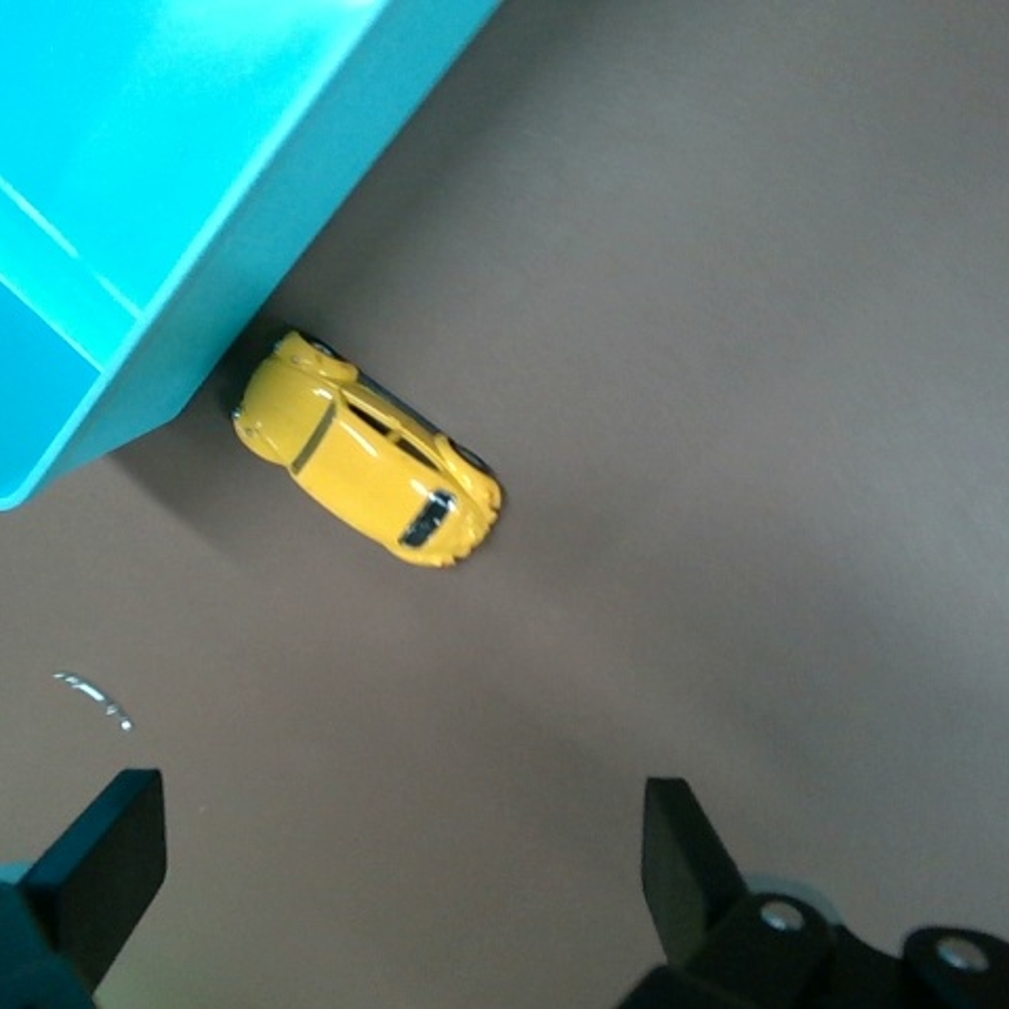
What's your best estimate of how long the yellow beetle car is? Use a full sentence.
The true length of the yellow beetle car, not its pixel size, is 10.6 centimetres.
Wider than 10 centimetres? I mean the yellow beetle car.
nope
Depth estimate for the yellow beetle car, please. Use a full sentence.
In this image, the depth of the yellow beetle car is roughly 29.6 centimetres.
What is the true 3D distance from the yellow beetle car at (368, 457) to the turquoise bin at (45, 200)? Use a full sentence.
Measured point to point, the yellow beetle car at (368, 457) and the turquoise bin at (45, 200) are 16.8 centimetres apart.
